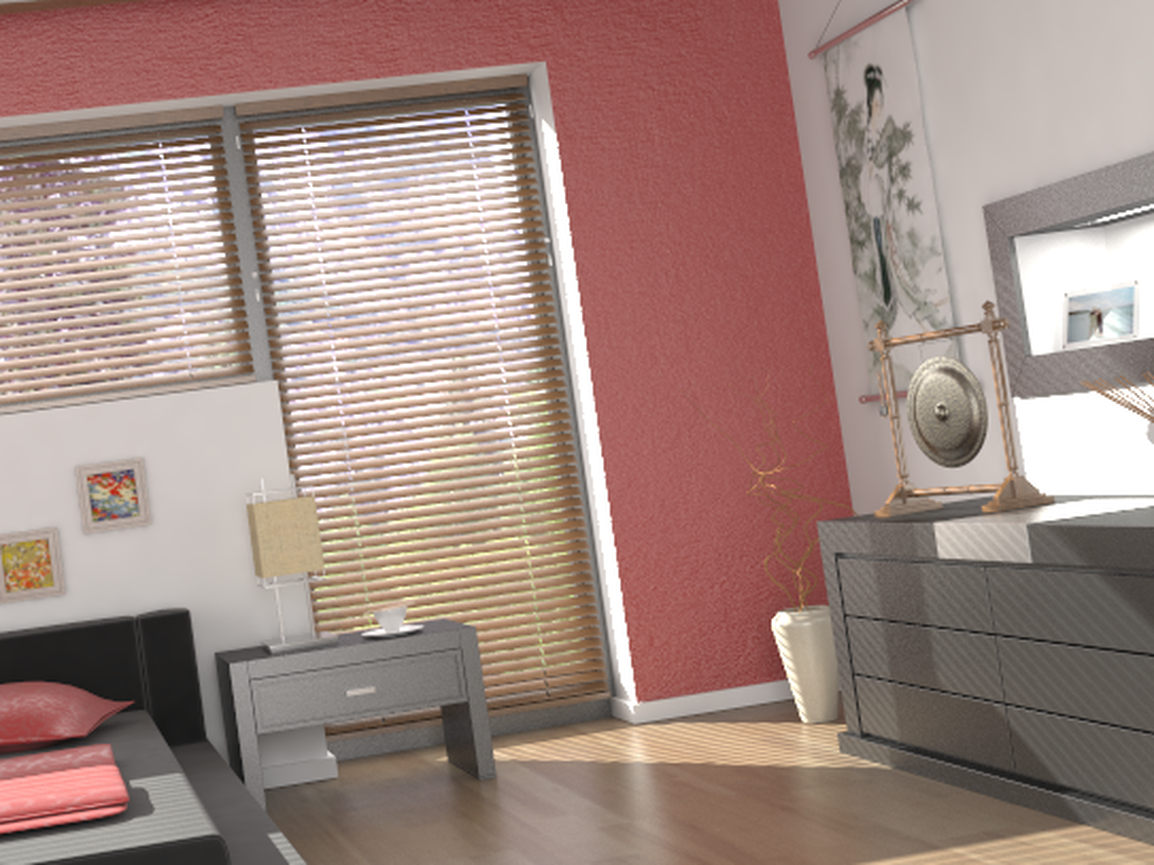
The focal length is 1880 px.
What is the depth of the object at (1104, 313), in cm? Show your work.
Endpoints: (1065, 316), (1135, 316)
Physical size ≈ 17.5 cm
Size in the image = 1135 - 1065 = 70 px
Depth = focal length * physical size / size in the image = 1880 * 17.5 / 70 = 470.0 cm
